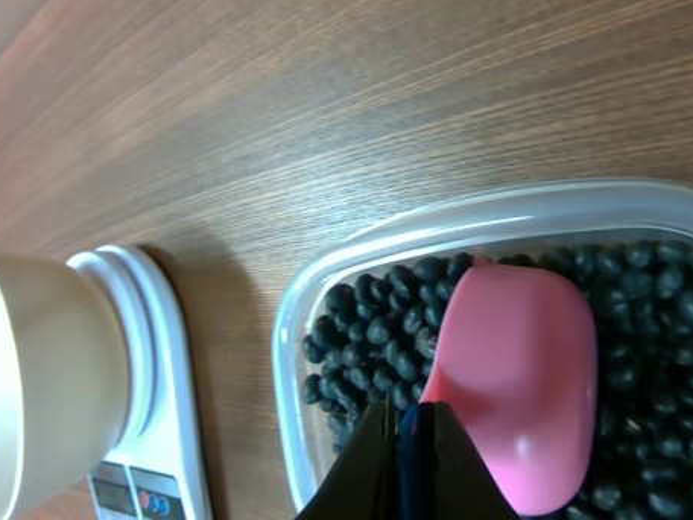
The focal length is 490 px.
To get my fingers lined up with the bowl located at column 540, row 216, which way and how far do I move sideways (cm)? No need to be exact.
right by 3 centimeters
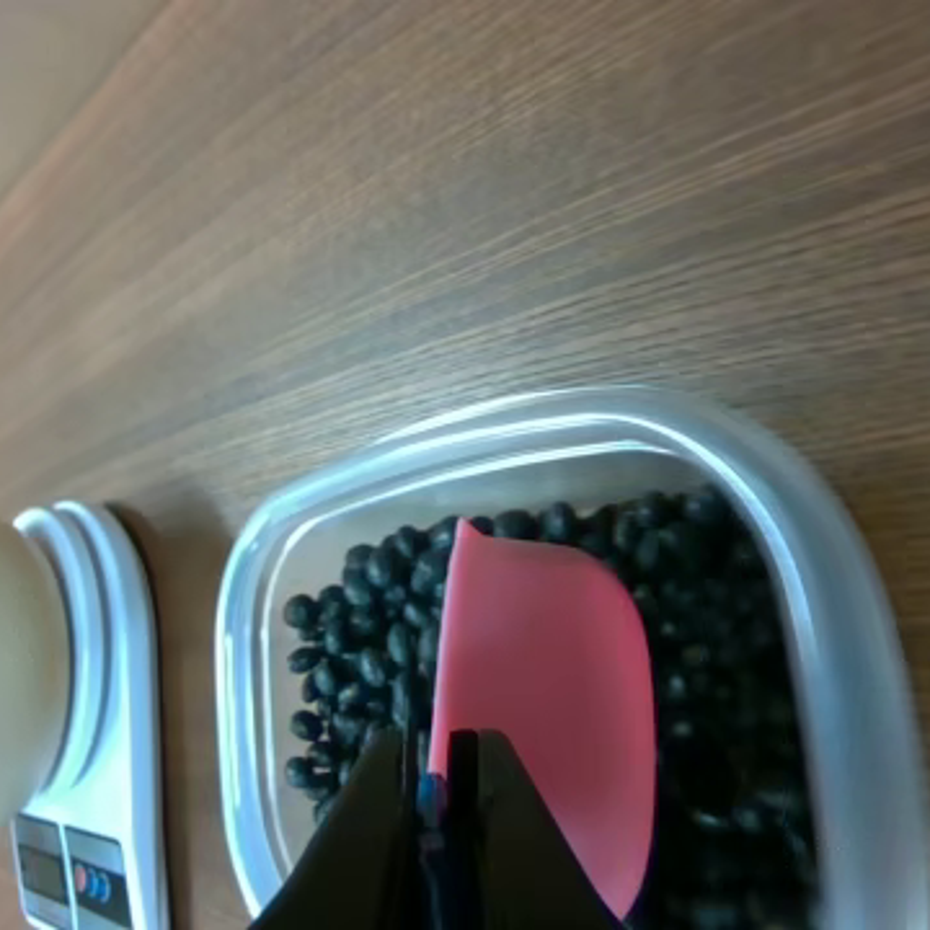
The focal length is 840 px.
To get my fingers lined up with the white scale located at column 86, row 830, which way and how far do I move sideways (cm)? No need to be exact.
left by 17 centimeters
